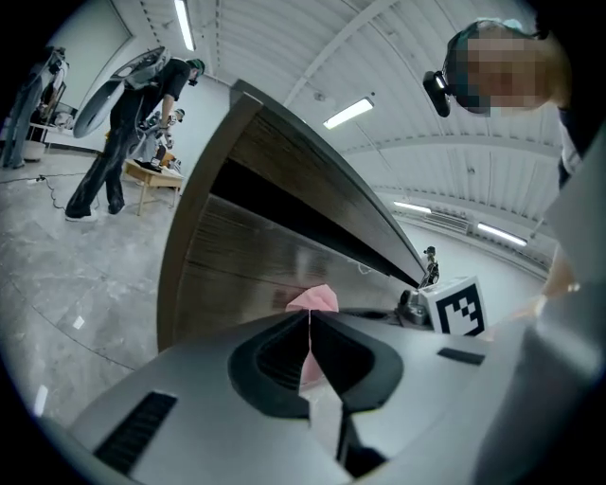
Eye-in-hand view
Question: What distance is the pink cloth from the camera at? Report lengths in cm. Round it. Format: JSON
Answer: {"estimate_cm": 17}

